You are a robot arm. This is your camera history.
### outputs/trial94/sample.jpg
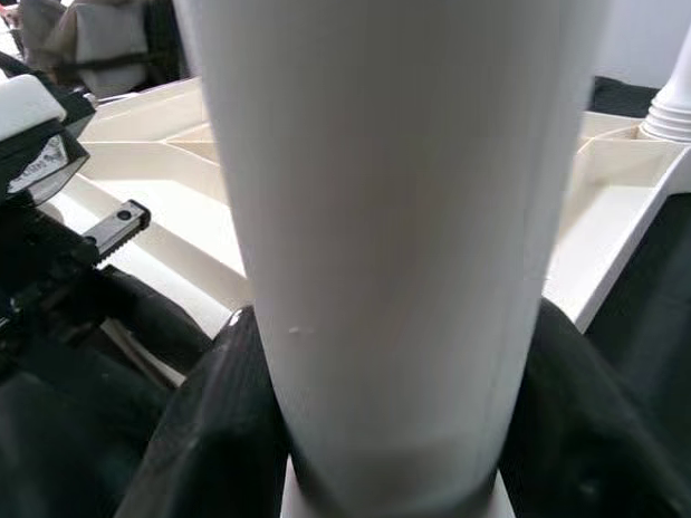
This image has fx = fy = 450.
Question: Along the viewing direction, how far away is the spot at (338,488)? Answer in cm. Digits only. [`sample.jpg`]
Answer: 6.2

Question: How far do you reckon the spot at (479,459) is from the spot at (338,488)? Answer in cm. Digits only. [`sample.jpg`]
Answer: 2.0

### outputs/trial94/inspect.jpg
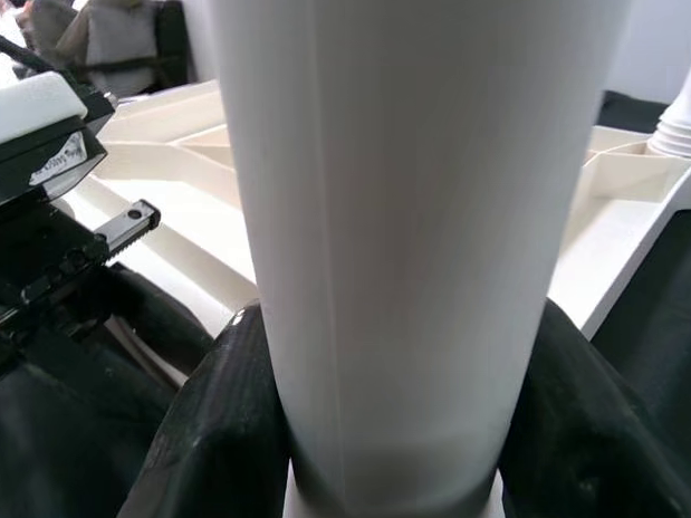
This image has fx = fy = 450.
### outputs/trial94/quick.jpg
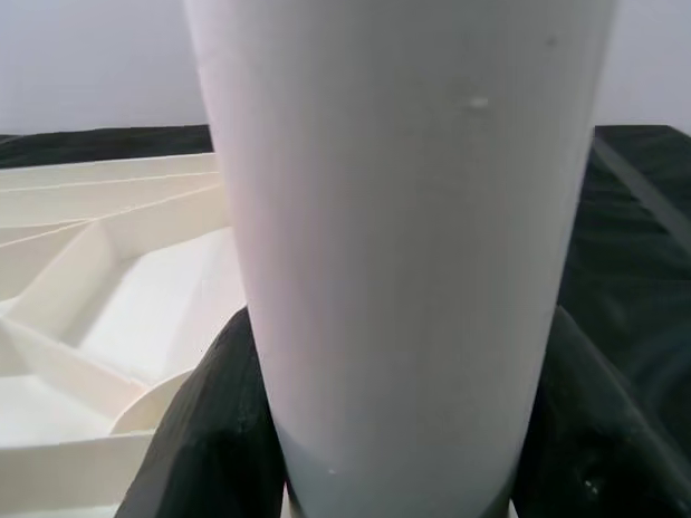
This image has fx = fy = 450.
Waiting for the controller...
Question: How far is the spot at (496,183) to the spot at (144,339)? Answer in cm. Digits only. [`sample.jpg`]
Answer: 16.0

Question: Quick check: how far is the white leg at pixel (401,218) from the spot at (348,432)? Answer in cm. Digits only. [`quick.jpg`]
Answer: 2.7

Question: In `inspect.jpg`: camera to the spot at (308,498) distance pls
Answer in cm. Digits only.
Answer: 6.6

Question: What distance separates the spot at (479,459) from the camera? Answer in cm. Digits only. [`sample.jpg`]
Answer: 6.1

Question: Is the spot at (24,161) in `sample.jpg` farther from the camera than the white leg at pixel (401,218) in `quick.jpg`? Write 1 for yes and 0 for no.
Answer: 1

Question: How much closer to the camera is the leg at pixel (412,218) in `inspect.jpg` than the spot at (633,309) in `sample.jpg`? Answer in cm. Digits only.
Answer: 17.5

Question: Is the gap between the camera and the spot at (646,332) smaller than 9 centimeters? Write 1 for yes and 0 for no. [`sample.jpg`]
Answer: 0

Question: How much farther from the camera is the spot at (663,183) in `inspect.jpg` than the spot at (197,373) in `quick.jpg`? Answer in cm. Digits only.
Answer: 22.6

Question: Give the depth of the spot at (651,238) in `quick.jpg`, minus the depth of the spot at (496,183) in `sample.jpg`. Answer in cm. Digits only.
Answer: 24.4

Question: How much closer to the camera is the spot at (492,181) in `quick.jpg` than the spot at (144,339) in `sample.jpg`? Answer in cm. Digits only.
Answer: 12.3

